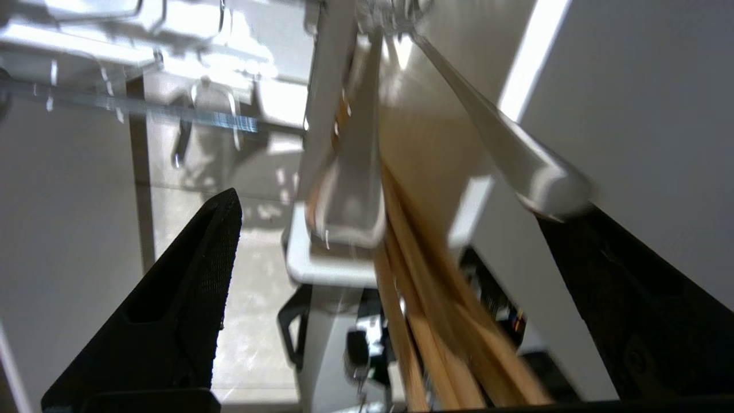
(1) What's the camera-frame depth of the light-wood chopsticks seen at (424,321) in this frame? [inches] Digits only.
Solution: 5.6
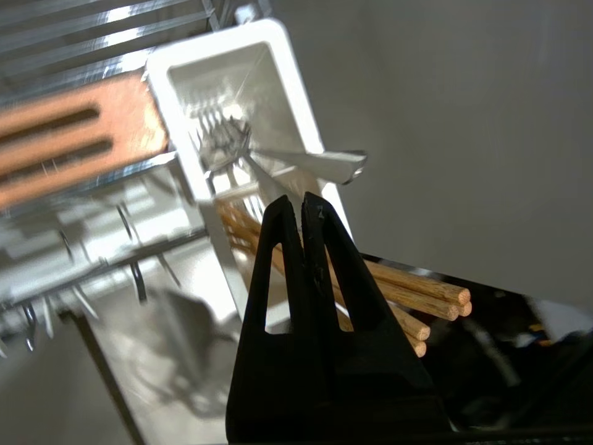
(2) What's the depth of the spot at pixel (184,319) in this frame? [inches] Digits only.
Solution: 31.4
